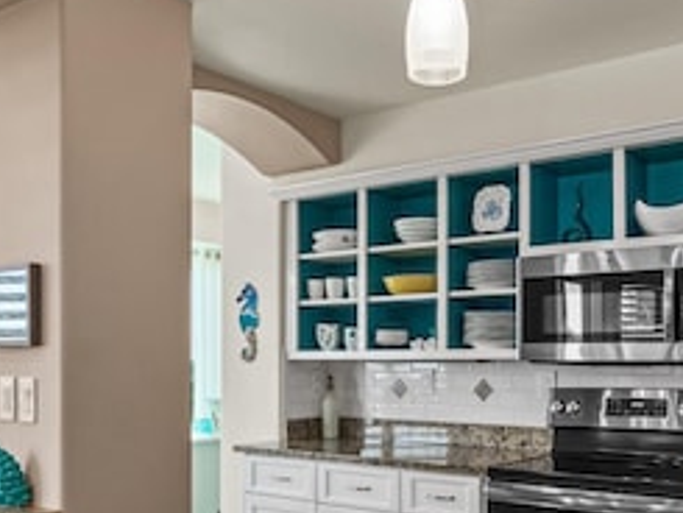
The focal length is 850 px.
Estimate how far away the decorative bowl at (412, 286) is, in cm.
394.7
